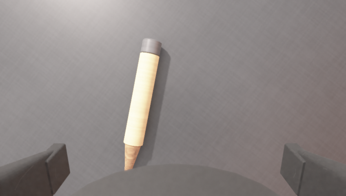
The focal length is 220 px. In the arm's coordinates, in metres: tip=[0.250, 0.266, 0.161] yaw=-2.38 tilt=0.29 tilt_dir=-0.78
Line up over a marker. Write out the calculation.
Marker: pixel (141, 99)
Spot straight below the gripper: (175, 131)
Offset right in the image ≈ -0.026 m
Offset up in the image ≈ 0.026 m
Image right, in the arm's axes = (cos(yaw), sin(yaw)) = (cos(-2.38), sin(-2.38)) = (-0.724, -0.690)
Image up, in the arm's axes = (-sin(yaw), cos(yaw)) = (0.690, -0.724)
Move = offset right * image right + offset up * image up = -0.026 * (-0.724, -0.690) + 0.026 * (0.690, -0.724) = (0.037, -0.001) m
Goal = tip + move = (0.250, 0.266) + (0.037, -0.001) = (0.287, 0.265) m
Distance to move = sqrt(0.037^2 + (-0.001)^2) = 0.037 m
Lined up before moving (within 0.02 m)? 0.037 >= 0.02, so no
